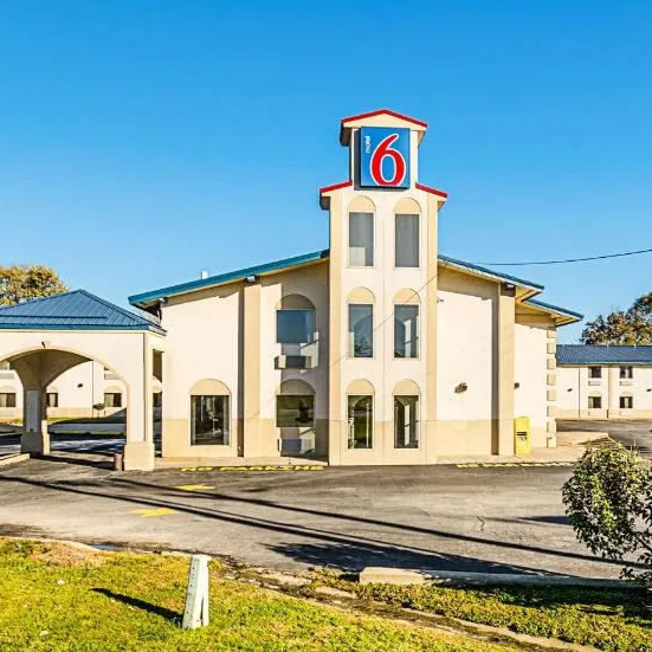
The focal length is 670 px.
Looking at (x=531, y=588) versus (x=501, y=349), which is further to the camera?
(x=501, y=349)

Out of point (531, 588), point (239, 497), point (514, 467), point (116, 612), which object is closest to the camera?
point (116, 612)

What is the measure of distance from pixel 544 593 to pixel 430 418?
58.8 ft

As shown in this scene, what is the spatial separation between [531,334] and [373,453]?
10.9 m

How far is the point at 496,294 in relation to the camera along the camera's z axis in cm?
3049

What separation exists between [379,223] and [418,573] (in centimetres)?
1947

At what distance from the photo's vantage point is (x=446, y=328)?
3037 cm

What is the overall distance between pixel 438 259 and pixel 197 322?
11.1 metres

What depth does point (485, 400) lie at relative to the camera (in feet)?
99.4

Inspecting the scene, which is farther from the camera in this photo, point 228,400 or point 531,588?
point 228,400

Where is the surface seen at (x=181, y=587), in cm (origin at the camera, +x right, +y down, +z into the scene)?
(-227, 412, 1057)

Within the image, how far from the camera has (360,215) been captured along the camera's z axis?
28.9m

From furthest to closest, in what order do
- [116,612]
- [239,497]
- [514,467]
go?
[514,467] → [239,497] → [116,612]

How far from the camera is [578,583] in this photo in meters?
11.3

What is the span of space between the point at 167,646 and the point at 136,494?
1331 cm

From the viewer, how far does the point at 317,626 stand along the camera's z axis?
8.95 m

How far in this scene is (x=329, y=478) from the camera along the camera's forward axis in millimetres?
24164

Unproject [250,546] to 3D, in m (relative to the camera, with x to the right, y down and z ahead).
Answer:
(-1.59, 4.62, 14.06)

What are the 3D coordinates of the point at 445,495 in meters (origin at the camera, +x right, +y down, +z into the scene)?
(3.69, 5.22, 20.62)

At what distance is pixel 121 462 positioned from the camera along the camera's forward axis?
25.8 m

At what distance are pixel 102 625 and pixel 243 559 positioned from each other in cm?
439

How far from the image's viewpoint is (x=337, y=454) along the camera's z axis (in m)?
28.2
